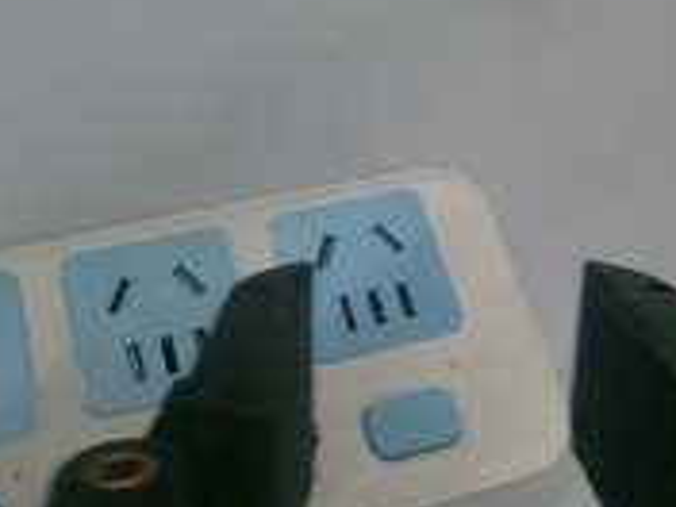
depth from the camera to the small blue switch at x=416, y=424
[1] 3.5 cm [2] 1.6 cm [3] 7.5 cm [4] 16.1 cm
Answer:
4
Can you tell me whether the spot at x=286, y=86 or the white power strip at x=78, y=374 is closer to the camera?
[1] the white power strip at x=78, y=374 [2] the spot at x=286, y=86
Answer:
1
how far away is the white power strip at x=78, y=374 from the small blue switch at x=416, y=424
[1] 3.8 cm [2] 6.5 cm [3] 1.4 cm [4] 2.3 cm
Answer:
2
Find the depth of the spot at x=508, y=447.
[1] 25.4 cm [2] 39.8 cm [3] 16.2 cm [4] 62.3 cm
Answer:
3
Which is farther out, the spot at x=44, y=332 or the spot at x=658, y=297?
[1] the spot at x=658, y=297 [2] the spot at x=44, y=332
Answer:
2
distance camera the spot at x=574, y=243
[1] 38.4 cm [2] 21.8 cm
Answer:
2
